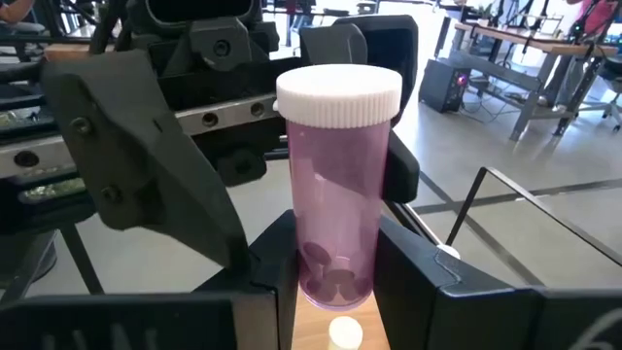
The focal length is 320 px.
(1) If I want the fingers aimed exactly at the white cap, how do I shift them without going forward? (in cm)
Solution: 1.7cm right and 14.9cm down in the gripper frame.
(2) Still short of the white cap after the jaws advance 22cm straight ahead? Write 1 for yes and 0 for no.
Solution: 0
